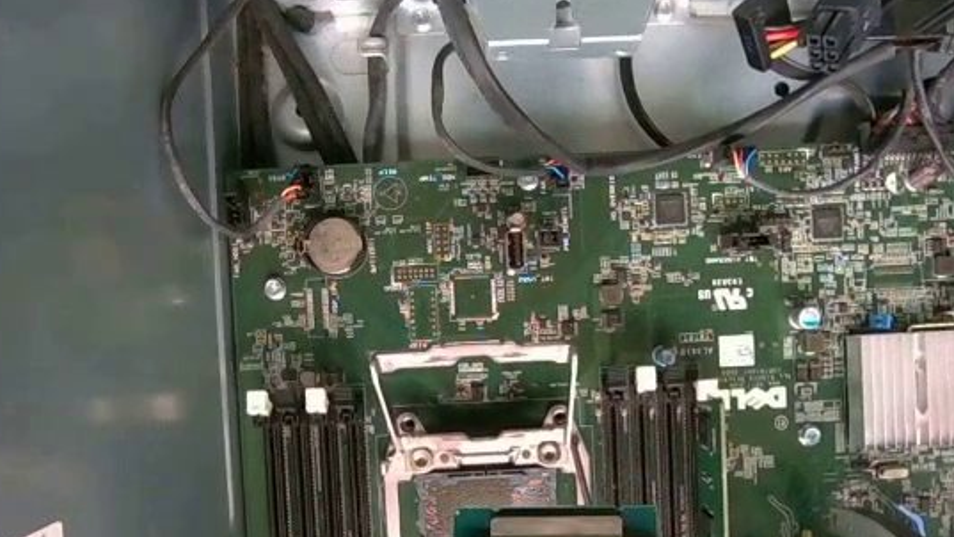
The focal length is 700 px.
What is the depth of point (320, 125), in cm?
26.6
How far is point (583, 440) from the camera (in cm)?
25.9
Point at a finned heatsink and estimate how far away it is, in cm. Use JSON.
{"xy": [914, 383], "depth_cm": 24.9}
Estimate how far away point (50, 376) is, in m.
0.157
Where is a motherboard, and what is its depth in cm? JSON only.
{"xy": [819, 376], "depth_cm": 25.9}
